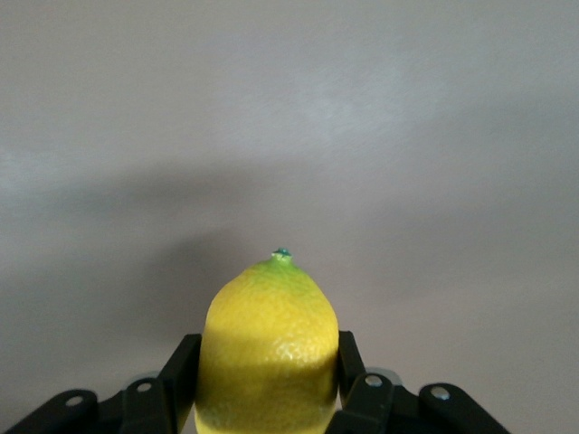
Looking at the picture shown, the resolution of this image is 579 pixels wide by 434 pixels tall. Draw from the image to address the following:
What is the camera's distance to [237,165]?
26.7 centimetres

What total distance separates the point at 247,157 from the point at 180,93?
66mm

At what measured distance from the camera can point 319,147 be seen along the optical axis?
0.270 meters

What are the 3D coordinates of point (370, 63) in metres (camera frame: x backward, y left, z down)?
(-0.261, -0.059, -0.116)

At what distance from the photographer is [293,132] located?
266 millimetres

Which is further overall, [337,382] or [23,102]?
[23,102]

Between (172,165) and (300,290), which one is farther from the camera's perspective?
(172,165)

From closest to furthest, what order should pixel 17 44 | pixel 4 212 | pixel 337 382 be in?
1. pixel 337 382
2. pixel 17 44
3. pixel 4 212

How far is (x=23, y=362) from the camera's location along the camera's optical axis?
283 millimetres

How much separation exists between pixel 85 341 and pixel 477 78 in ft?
1.238

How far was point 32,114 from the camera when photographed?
0.814 feet

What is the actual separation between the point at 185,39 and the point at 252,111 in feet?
0.223

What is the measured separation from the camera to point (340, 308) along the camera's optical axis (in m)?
0.297

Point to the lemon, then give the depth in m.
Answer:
[270,348], 0.121 m

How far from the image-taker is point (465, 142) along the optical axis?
0.915 feet

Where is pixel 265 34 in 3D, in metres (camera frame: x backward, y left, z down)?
(-0.251, 0.019, -0.133)

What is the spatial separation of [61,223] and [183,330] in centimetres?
12.6

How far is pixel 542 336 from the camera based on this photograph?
1.051ft
